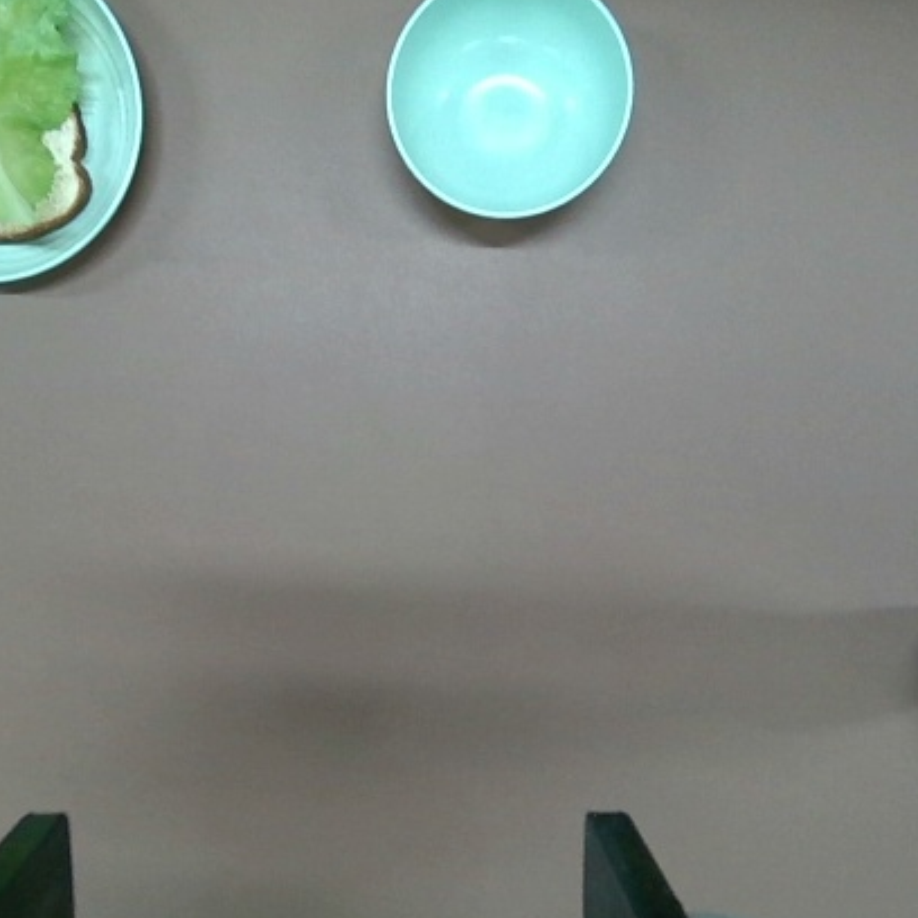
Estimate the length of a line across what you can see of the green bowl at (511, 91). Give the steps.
Actual size ≈ 13.9 cm
Edges: (385, 91), (635, 91)
Apparent size = 635 − 385 = 250 px
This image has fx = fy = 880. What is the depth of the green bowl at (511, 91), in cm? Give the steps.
Depth = focal length × actual size ÷ apparent size = 880 × 13.9 ÷ 250 = 48.9 cm
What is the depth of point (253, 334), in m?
0.55
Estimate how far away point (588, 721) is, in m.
0.58
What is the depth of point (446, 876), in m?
0.60
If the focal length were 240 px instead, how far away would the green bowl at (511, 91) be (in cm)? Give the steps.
Depth = focal length × actual size ÷ apparent size = 240 × 13.9 ÷ 250 = 13.3 cm
